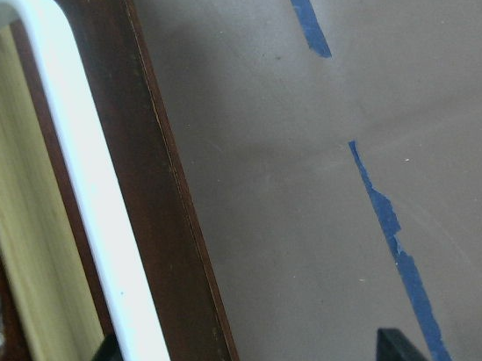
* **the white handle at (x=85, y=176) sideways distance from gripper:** Left: 0.048 m
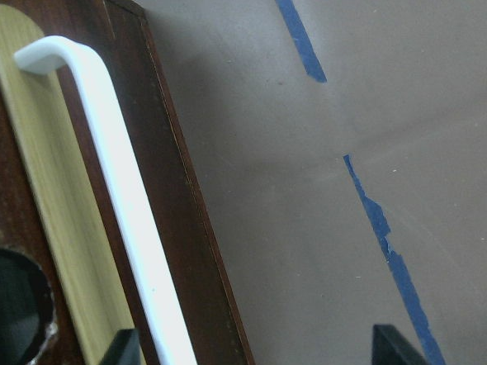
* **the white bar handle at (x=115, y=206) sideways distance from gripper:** Left: 0.050 m
